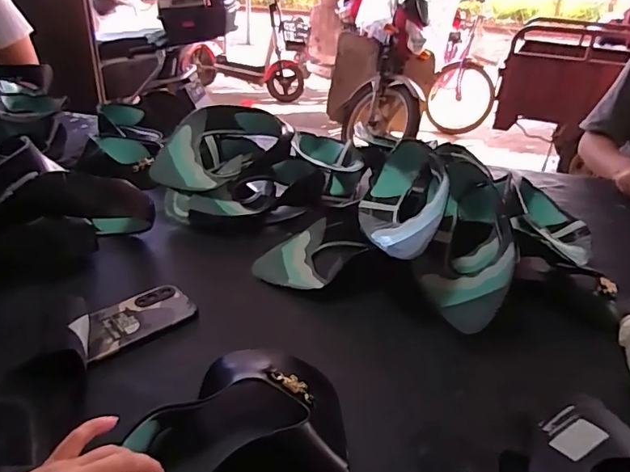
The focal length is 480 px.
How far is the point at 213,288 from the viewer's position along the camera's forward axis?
2.224ft

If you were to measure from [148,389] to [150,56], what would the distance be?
251.4 cm

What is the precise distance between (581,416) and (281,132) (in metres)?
0.641

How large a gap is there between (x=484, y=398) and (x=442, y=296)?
0.158 metres

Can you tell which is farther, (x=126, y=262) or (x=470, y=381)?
(x=126, y=262)

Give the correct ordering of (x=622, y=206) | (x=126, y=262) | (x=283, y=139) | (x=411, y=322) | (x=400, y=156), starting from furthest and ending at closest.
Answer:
(x=622, y=206) > (x=283, y=139) > (x=400, y=156) > (x=126, y=262) > (x=411, y=322)

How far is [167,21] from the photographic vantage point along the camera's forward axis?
2.503m

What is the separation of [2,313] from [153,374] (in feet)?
0.719

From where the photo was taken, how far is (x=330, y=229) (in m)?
0.780

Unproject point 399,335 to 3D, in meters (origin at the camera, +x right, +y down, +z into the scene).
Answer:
(0.108, 0.128, 0.620)

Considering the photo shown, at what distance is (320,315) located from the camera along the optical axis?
0.651m

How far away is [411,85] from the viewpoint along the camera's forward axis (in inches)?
108.11

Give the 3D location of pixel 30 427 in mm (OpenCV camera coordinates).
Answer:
(-266, 179, 457)

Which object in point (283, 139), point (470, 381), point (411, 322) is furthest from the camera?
point (283, 139)

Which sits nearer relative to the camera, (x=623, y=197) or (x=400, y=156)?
(x=400, y=156)

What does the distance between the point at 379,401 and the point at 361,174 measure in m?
0.584

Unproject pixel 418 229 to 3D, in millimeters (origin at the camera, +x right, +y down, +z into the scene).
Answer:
(139, -9, 649)

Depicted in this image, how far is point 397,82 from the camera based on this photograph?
277.2 centimetres

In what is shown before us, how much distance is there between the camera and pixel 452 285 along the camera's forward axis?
659mm

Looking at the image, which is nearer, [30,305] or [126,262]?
[30,305]

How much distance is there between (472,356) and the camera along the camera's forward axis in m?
0.597

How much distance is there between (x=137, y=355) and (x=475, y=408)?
0.379 meters

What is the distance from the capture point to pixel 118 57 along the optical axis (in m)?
2.632
